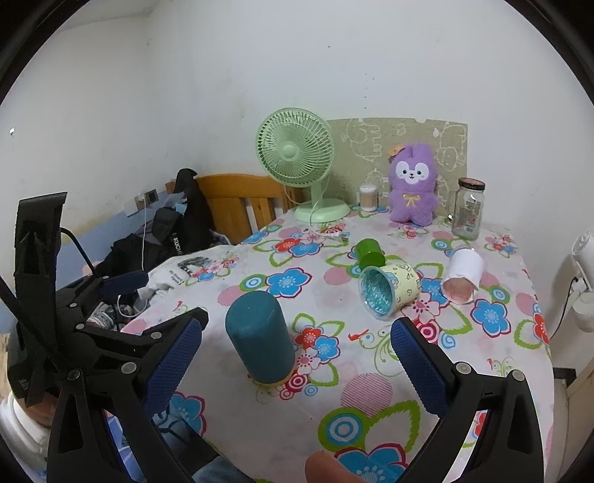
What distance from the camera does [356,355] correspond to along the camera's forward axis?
0.26 meters

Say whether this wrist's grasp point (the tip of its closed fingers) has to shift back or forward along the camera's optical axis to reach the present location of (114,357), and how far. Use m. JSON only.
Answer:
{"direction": "back", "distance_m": 0.042}

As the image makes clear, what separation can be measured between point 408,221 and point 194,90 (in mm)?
1109

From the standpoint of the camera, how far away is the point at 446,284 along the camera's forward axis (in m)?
0.29

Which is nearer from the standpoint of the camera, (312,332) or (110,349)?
(110,349)

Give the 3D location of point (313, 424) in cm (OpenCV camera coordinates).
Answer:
(1.9, 17.8, 19.1)

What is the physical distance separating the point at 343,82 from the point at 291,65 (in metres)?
0.20

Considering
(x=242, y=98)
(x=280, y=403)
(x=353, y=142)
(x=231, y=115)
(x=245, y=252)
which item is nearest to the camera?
(x=280, y=403)

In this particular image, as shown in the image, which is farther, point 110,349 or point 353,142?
point 353,142

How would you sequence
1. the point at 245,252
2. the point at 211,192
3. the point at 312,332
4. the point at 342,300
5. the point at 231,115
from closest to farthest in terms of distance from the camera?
the point at 312,332 → the point at 342,300 → the point at 245,252 → the point at 231,115 → the point at 211,192

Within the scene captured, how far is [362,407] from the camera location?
7.85 inches

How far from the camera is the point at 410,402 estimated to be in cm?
18.8

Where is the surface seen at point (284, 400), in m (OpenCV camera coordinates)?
(-0.012, 0.166, 0.222)

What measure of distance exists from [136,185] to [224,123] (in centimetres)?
73.8

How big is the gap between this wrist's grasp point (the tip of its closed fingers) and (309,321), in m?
0.21

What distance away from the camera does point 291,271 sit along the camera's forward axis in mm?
450

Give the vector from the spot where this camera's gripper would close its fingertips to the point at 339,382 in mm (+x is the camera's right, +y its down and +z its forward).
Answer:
(49, 113, 102)

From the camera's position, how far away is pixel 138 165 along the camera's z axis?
1096 millimetres

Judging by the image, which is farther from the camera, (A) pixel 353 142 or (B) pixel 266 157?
(A) pixel 353 142

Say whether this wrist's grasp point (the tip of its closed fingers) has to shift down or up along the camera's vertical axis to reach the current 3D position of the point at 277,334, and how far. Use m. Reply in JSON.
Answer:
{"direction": "down", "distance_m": 0.041}

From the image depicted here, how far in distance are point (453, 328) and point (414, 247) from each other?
9.28 inches

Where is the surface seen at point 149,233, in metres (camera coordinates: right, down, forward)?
(-0.805, -0.115, 1.076)

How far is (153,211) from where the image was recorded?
1182 mm

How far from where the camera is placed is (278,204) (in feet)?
2.94

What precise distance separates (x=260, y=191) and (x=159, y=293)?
535 millimetres

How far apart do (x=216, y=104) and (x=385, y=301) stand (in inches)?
39.74

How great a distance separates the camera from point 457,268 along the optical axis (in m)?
0.28
